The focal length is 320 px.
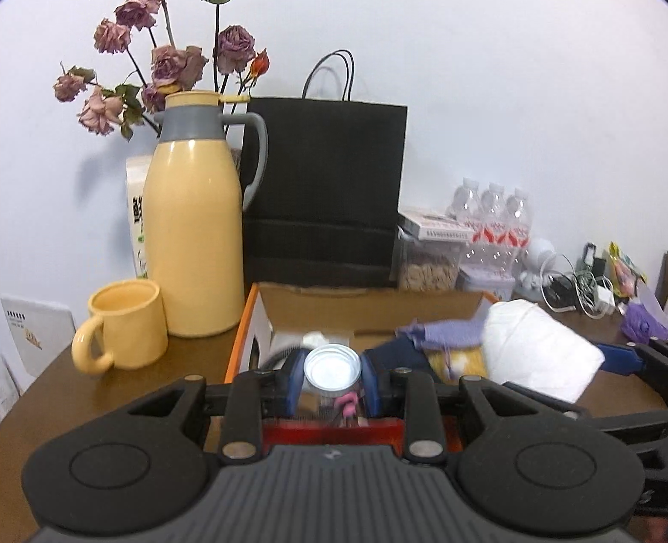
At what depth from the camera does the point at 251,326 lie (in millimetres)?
314

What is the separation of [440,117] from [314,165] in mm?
281

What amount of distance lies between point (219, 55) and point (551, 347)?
1.537 feet

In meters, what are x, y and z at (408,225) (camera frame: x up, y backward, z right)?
(0.073, -0.484, 0.116)

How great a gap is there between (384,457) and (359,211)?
0.452m

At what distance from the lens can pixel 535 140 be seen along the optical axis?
21.70 inches

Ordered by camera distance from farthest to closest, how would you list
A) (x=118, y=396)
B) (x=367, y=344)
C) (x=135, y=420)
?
(x=367, y=344) → (x=118, y=396) → (x=135, y=420)

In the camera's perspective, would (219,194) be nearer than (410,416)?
No

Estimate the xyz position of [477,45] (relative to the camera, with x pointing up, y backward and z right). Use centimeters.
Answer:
(46.6, -48.1, 29.2)

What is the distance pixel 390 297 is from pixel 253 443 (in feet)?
1.186

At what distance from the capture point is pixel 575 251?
64.3 centimetres

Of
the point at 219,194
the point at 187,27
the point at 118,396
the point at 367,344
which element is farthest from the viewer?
the point at 187,27

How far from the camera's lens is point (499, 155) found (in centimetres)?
56.4

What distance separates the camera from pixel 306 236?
0.501 m

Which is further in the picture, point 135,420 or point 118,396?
point 118,396

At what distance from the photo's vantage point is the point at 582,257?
644 mm

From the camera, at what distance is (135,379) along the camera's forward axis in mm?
290

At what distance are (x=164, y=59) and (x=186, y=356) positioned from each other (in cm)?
38.2

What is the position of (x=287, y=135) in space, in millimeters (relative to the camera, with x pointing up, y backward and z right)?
(209, -456, -71)

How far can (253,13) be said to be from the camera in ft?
1.476

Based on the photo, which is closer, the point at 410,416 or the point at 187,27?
the point at 410,416

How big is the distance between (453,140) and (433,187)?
105 mm

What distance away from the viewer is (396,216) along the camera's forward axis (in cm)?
48.6
